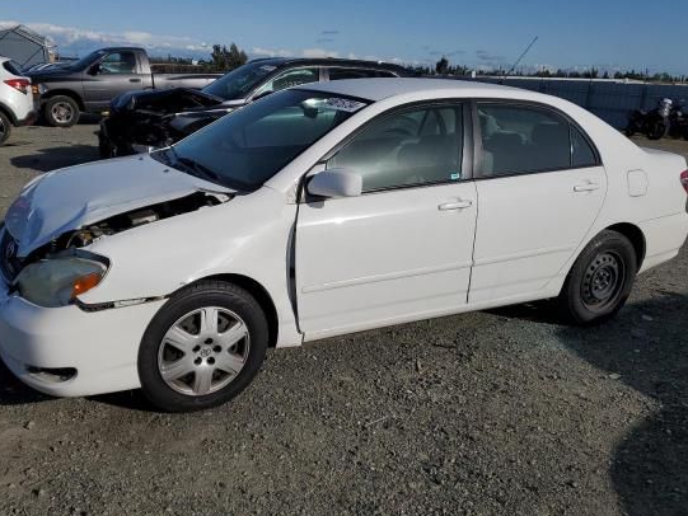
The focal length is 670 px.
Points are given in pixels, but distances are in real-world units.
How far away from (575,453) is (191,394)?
1917mm

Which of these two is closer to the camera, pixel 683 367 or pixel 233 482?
pixel 233 482

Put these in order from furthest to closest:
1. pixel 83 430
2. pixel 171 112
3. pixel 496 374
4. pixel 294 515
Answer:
pixel 171 112
pixel 496 374
pixel 83 430
pixel 294 515

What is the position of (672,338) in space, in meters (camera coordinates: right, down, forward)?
(2.30, 0.57, 4.69)

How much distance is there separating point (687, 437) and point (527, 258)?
136 cm

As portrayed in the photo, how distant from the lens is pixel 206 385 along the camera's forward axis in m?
3.35

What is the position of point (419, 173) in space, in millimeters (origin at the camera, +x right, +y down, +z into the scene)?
(432, -488, 3862)

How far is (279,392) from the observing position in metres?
3.66

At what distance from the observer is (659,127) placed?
19.5 m

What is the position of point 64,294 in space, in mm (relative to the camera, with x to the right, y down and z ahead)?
(-1257, 163, 2974)

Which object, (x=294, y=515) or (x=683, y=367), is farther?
(x=683, y=367)

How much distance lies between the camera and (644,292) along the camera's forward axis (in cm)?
556

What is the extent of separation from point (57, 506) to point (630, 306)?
4.29 meters

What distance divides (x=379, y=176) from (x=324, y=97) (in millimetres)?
791

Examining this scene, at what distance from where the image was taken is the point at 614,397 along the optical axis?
3835 mm

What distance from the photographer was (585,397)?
3823mm

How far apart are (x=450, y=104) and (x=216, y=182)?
150cm

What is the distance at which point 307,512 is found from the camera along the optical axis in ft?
8.94

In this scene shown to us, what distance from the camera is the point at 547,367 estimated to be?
4.13m

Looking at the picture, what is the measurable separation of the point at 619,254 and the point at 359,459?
2629mm

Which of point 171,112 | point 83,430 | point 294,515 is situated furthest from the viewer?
point 171,112

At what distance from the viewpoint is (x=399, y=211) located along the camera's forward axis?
145 inches
